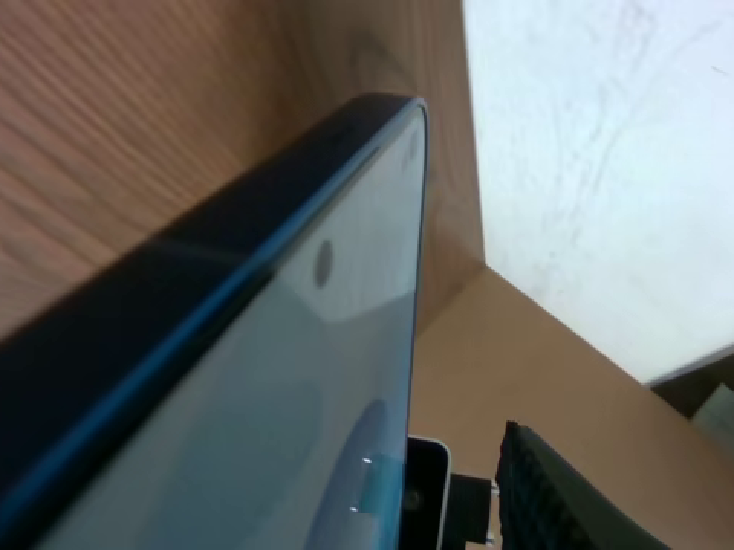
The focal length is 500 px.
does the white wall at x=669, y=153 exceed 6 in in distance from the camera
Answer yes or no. yes
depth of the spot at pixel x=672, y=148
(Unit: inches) Maybe 14.2 in.
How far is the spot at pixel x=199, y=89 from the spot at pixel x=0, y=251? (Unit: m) Roughly 0.136 m in a straight line.
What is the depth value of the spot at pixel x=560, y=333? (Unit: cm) 90.6 cm from the camera.
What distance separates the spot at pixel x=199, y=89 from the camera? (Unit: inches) I'd say 11.4 in.
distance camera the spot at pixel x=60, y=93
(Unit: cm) 24.0 cm, roughly.
